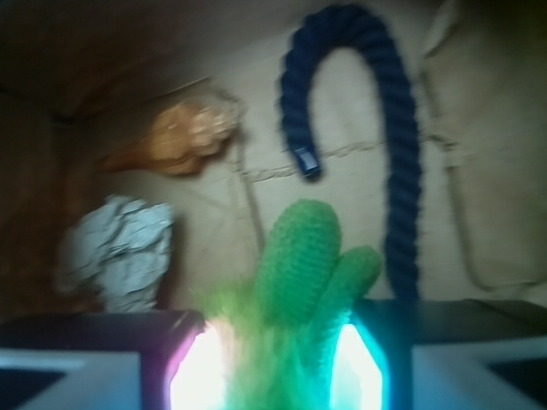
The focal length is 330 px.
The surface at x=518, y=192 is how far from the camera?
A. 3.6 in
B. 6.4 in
B. 6.4 in
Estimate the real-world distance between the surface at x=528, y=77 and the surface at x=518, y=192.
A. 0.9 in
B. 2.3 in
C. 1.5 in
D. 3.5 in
B. 2.3 in
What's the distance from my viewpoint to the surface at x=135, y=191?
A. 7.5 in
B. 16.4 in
A. 7.5 in
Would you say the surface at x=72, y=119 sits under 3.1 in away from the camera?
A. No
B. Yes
A. No
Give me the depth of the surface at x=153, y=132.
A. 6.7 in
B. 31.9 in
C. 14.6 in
A. 6.7 in
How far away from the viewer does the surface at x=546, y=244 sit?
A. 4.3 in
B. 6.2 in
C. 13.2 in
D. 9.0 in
B. 6.2 in
